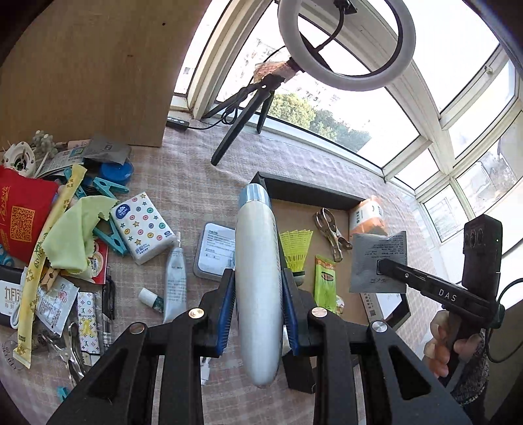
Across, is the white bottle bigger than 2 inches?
nope
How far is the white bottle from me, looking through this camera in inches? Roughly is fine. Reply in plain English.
Maybe 4 inches.
